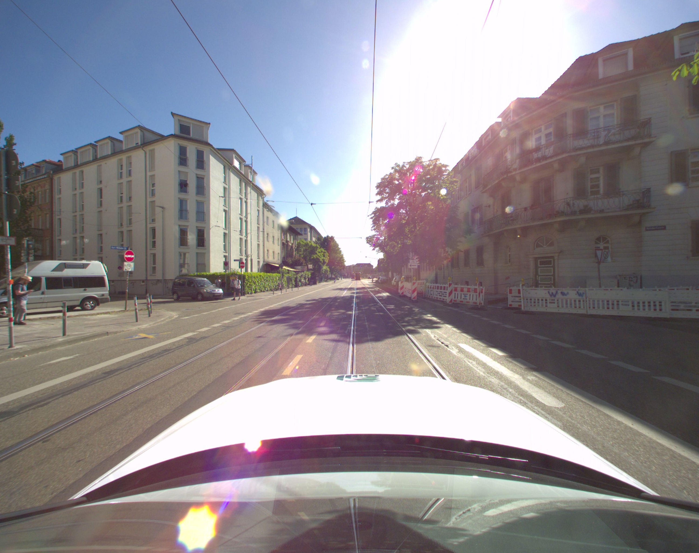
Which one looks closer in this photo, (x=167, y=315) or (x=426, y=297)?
(x=167, y=315)

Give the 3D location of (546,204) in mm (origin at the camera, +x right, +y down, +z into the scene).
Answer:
(10915, -3926, 14845)

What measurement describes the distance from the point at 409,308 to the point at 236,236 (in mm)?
28717

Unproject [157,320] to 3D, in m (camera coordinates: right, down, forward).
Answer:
(-7.65, 1.76, 10.16)

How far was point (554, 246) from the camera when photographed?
15294 mm

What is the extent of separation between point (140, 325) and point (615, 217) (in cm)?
2203

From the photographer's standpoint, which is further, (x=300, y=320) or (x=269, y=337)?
(x=300, y=320)

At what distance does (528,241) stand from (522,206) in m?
2.24

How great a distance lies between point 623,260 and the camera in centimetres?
1348

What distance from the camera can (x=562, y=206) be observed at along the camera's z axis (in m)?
14.8

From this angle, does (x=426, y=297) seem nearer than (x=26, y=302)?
No

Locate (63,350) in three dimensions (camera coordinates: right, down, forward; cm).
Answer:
(-669, 170, 602)

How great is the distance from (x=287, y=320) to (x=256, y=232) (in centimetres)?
3497

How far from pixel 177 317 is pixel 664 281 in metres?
22.6

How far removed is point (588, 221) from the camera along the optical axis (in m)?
14.1

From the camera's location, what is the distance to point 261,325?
8597mm

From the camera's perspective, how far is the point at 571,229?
1443 cm

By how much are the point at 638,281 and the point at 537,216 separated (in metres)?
5.62

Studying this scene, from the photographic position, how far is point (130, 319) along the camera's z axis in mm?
10088

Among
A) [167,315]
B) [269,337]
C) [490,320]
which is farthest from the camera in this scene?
[167,315]

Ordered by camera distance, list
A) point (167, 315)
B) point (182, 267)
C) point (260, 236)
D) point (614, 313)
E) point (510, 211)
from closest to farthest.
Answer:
point (614, 313), point (167, 315), point (510, 211), point (182, 267), point (260, 236)

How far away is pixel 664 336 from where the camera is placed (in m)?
6.56

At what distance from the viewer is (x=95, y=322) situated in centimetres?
941
